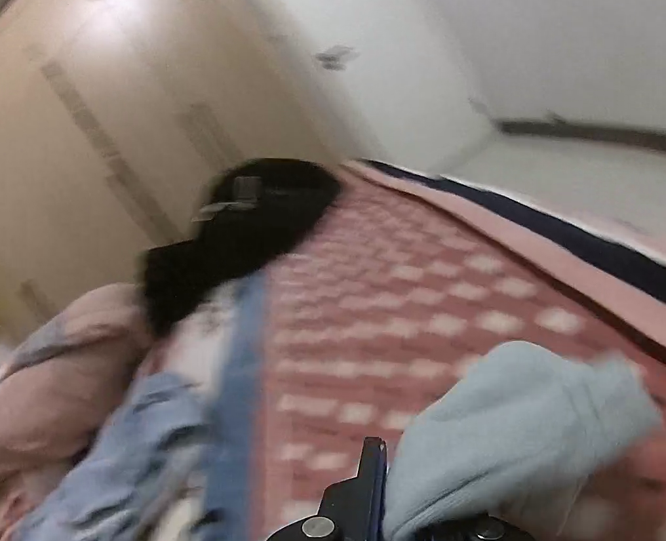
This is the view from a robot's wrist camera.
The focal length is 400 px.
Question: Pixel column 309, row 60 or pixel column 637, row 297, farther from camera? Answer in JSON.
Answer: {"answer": "pixel column 309, row 60"}

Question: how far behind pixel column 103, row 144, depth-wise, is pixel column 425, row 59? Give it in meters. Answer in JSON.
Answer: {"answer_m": 0.65}

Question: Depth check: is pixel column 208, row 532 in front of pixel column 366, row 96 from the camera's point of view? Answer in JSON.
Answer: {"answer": true}

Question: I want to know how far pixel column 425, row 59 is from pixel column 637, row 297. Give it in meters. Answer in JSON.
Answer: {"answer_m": 2.53}

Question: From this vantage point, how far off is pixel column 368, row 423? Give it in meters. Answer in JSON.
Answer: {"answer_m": 0.25}

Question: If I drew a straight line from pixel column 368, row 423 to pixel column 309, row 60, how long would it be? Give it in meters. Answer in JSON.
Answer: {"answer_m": 2.37}

